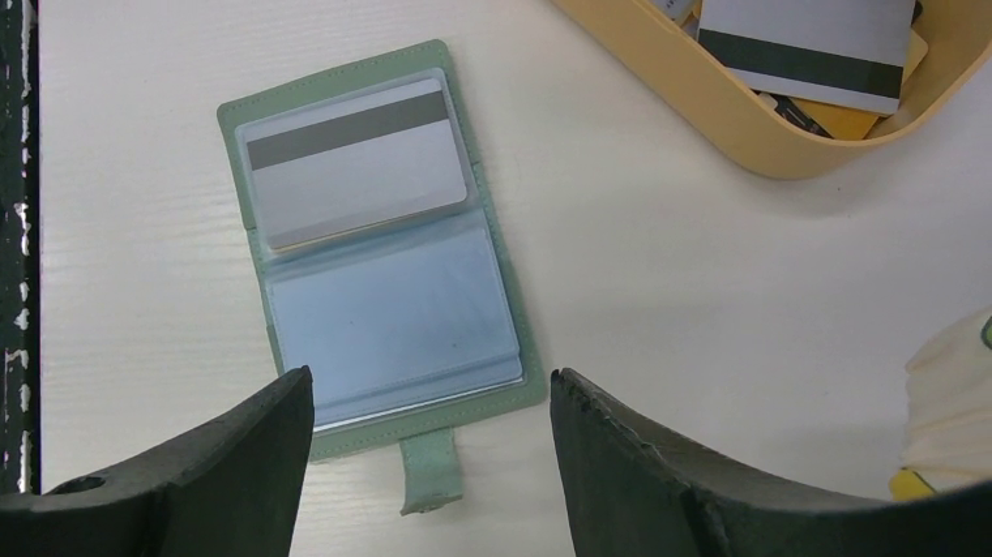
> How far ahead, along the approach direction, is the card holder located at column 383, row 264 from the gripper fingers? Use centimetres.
~8.0 centimetres
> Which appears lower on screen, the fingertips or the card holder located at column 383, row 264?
the fingertips
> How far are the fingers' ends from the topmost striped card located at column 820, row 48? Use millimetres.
~202 millimetres
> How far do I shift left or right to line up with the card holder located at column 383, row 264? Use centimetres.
2.0 centimetres left
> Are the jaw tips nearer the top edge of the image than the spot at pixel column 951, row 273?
no
